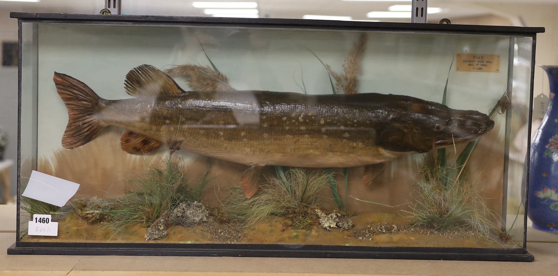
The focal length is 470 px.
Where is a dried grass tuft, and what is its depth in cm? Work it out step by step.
Location: (277, 197)
Edges: (225, 211), (330, 175)
Apparent size = √((330 - 225)² + (211 - 175)²) = 111 px
Real size ≈ 21.7 cm
Depth = focal length · real size / apparent size = 470 · 21.7 / 111 = 91.9 cm
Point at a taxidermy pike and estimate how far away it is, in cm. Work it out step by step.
Location: (264, 125)
Edges: (70, 115), (485, 131)
Apparent size = √((485 - 70)² + (131 - 115)²) = 415 px
Real size ≈ 79.5 cm
Depth = focal length · real size / apparent size = 470 · 79.5 / 415 = 90.0 cm
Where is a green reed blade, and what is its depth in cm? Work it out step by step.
Location: (444, 102)
Edges: (441, 166), (452, 51)
Apparent size = √((452 - 441)² + (166 - 51)²) = 116 px
Real size ≈ 22.8 cm
Depth = focal length · real size / apparent size = 470 · 22.8 / 116 = 92.4 cm
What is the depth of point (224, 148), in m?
0.912
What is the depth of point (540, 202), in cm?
97.4
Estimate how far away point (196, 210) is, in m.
0.894
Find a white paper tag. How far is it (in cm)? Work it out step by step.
Location: (50, 189)
Edges: (27, 185), (75, 193)
Apparent size = √((75 - 27)² + (193 - 185)²) = 49 px
Real size ≈ 9.2 cm
Depth = focal length · real size / apparent size = 470 · 9.2 / 49 = 88.2 cm
